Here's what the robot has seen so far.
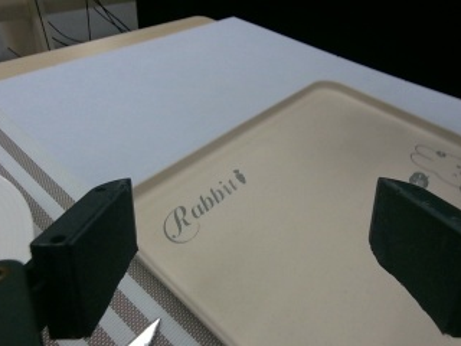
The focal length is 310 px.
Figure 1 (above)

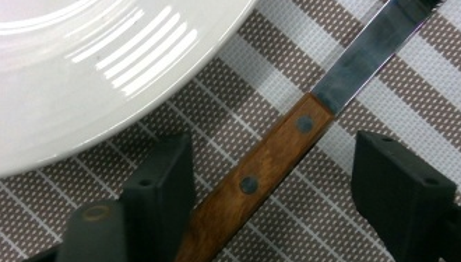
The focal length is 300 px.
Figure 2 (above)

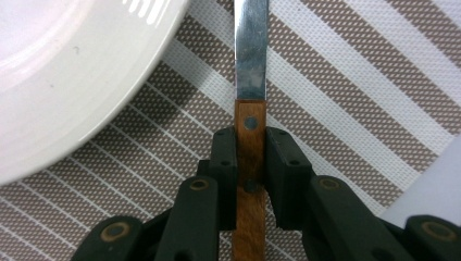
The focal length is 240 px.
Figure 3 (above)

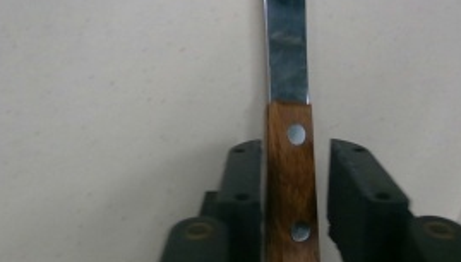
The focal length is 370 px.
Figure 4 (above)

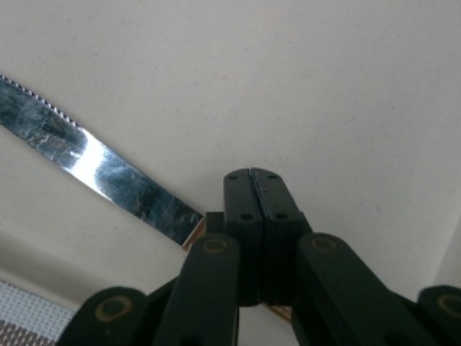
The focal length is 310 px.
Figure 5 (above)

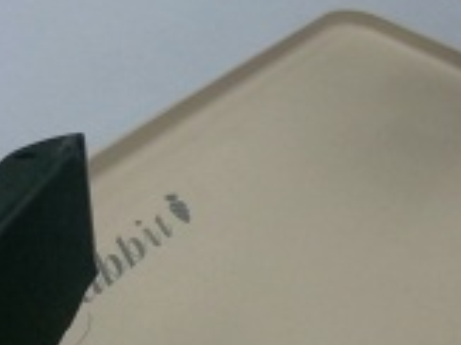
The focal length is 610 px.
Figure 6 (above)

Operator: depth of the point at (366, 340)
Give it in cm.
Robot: 25.6 centimeters
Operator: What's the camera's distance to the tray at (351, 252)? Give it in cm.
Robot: 28.9 centimeters
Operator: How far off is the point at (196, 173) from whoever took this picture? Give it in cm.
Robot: 31.7 centimeters
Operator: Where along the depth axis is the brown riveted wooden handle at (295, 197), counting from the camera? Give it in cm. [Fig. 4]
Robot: 9.2 centimeters
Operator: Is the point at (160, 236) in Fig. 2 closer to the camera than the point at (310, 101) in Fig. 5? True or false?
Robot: true
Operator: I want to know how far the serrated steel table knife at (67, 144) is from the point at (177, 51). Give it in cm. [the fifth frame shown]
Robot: 5.2 centimeters
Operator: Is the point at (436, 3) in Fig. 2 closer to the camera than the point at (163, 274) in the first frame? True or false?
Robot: true
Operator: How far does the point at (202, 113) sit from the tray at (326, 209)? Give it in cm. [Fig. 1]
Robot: 19.0 centimeters
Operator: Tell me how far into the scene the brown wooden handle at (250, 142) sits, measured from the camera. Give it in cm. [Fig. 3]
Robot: 8.9 centimeters
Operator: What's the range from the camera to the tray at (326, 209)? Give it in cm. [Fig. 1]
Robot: 28.1 centimeters
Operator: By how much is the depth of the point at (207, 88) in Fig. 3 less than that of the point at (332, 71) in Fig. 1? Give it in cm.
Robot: 42.0 centimeters
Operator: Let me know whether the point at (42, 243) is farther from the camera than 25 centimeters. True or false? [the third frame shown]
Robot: false
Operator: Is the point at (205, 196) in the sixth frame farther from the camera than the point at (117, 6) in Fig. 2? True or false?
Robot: true
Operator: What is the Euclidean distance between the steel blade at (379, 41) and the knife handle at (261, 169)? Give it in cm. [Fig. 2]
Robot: 6.4 centimeters
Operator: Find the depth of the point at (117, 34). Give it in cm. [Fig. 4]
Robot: 10.6 centimeters
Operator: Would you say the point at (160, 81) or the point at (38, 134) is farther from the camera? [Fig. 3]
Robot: the point at (160, 81)
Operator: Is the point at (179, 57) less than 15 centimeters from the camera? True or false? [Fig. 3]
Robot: true
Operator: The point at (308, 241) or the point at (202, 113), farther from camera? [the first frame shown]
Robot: the point at (202, 113)
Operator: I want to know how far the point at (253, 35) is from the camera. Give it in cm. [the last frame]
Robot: 44.2 centimeters
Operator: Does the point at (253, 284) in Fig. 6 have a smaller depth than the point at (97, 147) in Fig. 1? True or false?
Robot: true
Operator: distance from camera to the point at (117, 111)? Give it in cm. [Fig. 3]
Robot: 7.7 centimeters
